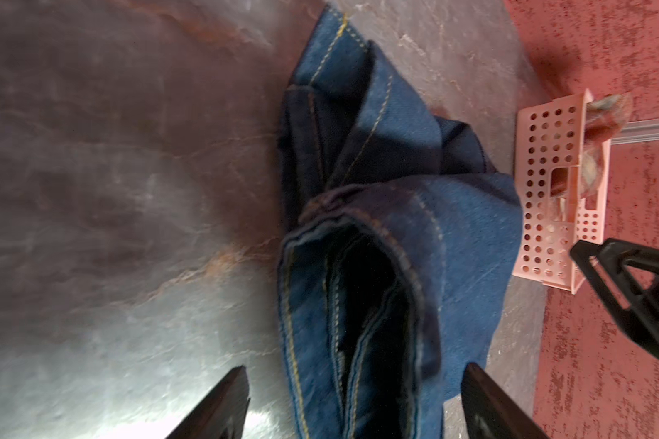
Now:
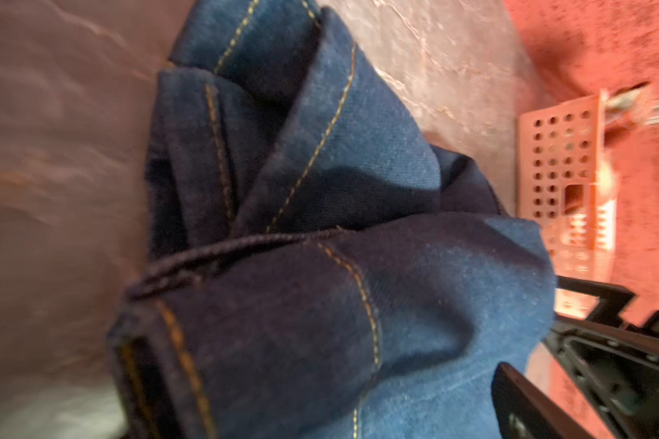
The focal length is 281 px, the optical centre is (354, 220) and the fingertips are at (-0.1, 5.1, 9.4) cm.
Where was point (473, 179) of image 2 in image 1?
[467, 139]
